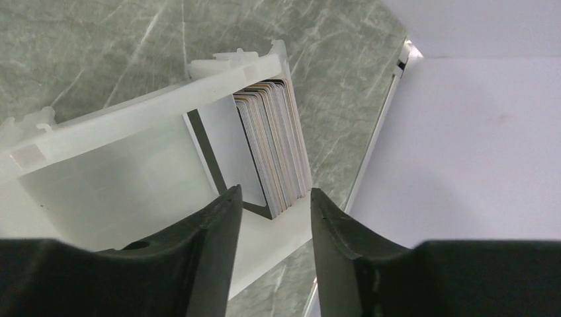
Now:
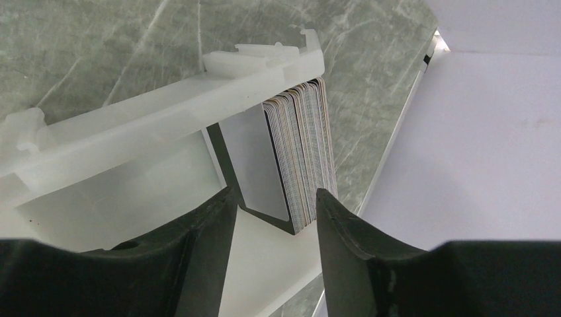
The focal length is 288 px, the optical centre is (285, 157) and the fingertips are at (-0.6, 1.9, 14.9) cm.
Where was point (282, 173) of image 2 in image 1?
[256, 164]
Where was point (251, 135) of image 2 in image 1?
[228, 131]
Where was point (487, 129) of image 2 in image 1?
[460, 127]
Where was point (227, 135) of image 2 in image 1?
[209, 131]
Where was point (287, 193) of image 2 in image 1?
[262, 181]
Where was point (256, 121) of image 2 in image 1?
[231, 117]
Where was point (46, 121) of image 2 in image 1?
[56, 120]
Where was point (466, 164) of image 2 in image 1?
[443, 161]
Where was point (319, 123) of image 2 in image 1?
[287, 120]
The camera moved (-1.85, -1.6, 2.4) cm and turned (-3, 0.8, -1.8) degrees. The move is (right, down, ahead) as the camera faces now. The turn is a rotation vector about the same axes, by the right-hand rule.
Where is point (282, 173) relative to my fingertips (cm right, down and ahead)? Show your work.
Match in image 1: (256, 164)
Lens distortion: small
Corrected for the turn = (256, 164) rotated by (3, -0.8, 1.8) degrees = (252, 148)
Shift in x = 252 − 282 = -30 px
Pixels from centre = 252 − 285 = -33 px
Depth = (focal length × move right − pixels from centre × move ahead) ÷ shift = (288 × (-1.85) − (-33) × 2.4) ÷ (-30) = (-532.8 − (-79.2)) ÷ (-30) = -453.6 ÷ (-30) = 15.1 cm
Right of the camera = (x − centre x) × depth ÷ focal length = (282 − 285) × 15.1 ÷ 288 = -0.2 cm
Down from the camera = (y − centre y) × depth ÷ focal length = (173 − 157) × 15.1 ÷ 288 = 0.8 cm
Offset = (right, down, depth) − fingertips = (-0.2, 0.8, 15.1) − (-0.6, 1.9, 14.9) = (0.4, -1.1, 0.2) cm
If I closed now, would that point be between the fingertips? maybe
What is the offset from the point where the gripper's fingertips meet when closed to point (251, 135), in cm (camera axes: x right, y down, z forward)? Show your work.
Match in image 1: (228, 131)
Lens distortion: small
Corrected for the turn = (228, 131) rotated by (3, -0.8, 1.8) degrees = (225, 114)
Shift in x = 225 − 251 = -26 px
Pixels from centre = 225 − 285 = -60 px
Depth = (focal length × move right − pixels from centre × move ahead) ÷ shift = (288 × (-1.85) − (-60) × 2.4) ÷ (-26) = (-532.8 − (-144)) ÷ (-26) = -388.8 ÷ (-26) = 15.0 cm
Right of the camera = (x − centre x) × depth ÷ focal length = (251 − 285) × 15.0 ÷ 288 = -1.8 cm
Down from the camera = (y − centre y) × depth ÷ focal length = (135 − 157) × 15.0 ÷ 288 = -1.1 cm
Offset = (right, down, depth) − fingertips = (-1.8, -1.1, 15.0) − (-0.6, 1.9, 14.9) = (-1.2, -3.0, 0.1) cm
If I closed now, would that point be between the fingertips? no
